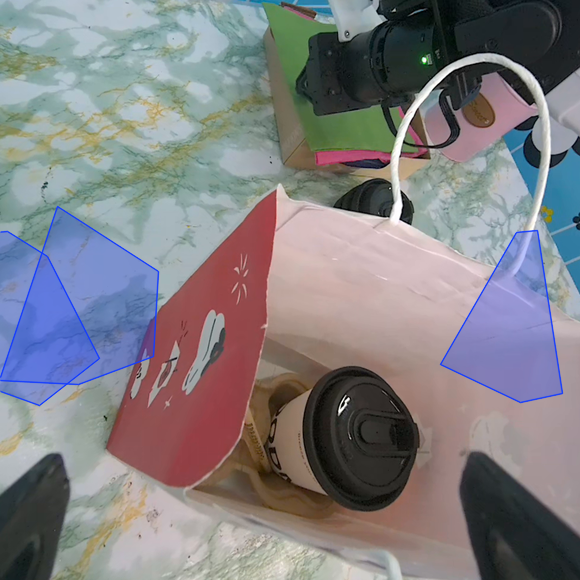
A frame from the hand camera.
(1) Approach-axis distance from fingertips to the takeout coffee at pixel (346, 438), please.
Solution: roughly 12.4 centimetres
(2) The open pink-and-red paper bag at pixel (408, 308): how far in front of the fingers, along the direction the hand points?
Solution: roughly 15.5 centimetres
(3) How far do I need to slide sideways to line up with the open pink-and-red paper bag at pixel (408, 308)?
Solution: right 9.9 centimetres
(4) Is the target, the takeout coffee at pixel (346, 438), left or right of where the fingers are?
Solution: right
